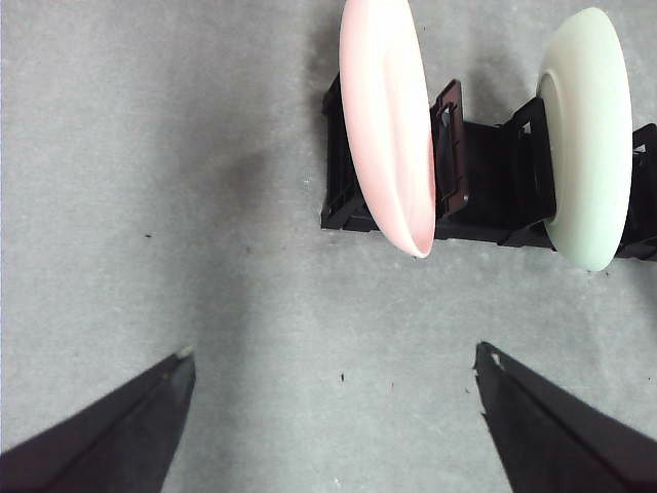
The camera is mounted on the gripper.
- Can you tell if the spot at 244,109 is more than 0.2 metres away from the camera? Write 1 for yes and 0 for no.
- 1
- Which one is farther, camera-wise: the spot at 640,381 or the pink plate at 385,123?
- the spot at 640,381
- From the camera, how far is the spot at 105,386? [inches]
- 12.3 inches
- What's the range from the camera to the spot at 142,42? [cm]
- 38.0 centimetres
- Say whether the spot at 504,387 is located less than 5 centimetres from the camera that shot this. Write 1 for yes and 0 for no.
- 0
